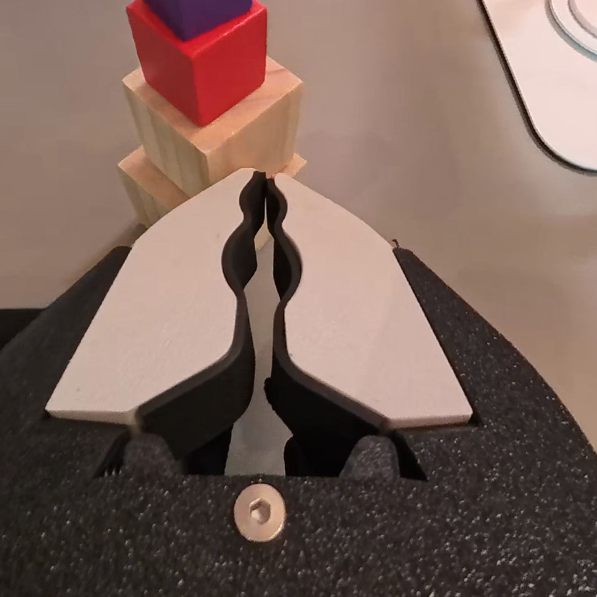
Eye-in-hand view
Seen from the camera, pixel (306,293) lies at a depth of eighty-six millimetres.
Relative to the camera, pixel (428,83) sits at a depth of two hundred forty-five millimetres.
Pixel (111,311) lies at roughly seventy-nine millimetres from the camera.
